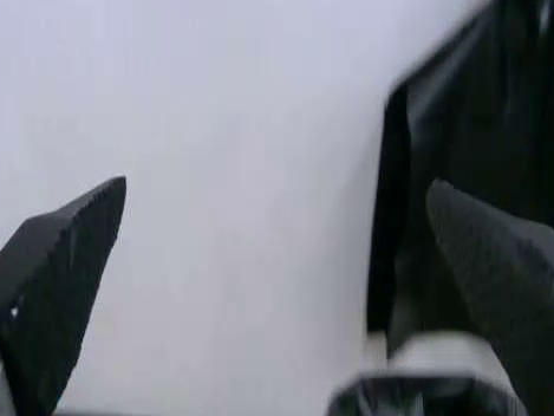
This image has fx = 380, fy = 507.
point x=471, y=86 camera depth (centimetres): 48.0
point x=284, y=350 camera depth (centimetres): 58.9
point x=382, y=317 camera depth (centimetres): 54.5
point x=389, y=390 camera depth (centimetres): 37.4
